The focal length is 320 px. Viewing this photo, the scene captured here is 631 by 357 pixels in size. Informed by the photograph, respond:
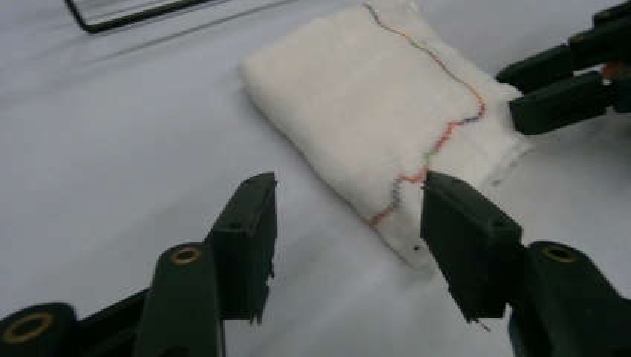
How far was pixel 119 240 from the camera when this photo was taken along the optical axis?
5.28 inches

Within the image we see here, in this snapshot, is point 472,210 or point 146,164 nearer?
point 472,210

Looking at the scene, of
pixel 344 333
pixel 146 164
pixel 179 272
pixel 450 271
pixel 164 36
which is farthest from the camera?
pixel 164 36

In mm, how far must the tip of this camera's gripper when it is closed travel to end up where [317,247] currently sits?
39

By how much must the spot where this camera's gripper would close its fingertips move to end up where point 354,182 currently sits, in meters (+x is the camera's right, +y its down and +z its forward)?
(0.008, -0.006, 0.033)

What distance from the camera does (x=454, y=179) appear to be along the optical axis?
93 millimetres

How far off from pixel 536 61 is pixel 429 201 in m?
0.16

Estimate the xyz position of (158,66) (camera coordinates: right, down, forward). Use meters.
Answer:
(-0.093, -0.066, 0.189)

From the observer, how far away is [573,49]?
188 mm

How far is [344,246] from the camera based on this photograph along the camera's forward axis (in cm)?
14.6

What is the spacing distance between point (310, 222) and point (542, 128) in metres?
0.14

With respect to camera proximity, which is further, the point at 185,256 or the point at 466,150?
the point at 466,150

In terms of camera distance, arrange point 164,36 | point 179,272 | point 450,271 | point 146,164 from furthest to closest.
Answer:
point 164,36 > point 146,164 > point 450,271 > point 179,272

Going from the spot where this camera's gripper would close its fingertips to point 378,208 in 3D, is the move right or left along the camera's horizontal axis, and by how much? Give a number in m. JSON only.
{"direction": "right", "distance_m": 0.018}

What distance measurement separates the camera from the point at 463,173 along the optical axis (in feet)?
0.53

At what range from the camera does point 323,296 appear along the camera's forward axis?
0.436 feet

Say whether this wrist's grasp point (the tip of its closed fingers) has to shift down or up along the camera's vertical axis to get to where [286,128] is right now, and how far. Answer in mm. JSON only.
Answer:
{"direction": "up", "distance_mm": 33}

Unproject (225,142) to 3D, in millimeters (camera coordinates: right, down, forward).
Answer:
(-47, -19, 167)

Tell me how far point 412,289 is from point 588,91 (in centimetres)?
13.3

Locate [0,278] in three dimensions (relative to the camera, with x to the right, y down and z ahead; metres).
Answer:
(-0.119, 0.038, 0.121)

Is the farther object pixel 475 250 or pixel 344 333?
pixel 344 333

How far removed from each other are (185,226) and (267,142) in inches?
2.32

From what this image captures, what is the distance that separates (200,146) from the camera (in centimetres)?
16.3

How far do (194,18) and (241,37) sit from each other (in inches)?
1.44

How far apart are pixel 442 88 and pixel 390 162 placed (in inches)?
2.72

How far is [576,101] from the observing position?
0.538ft

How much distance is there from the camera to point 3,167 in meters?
0.14
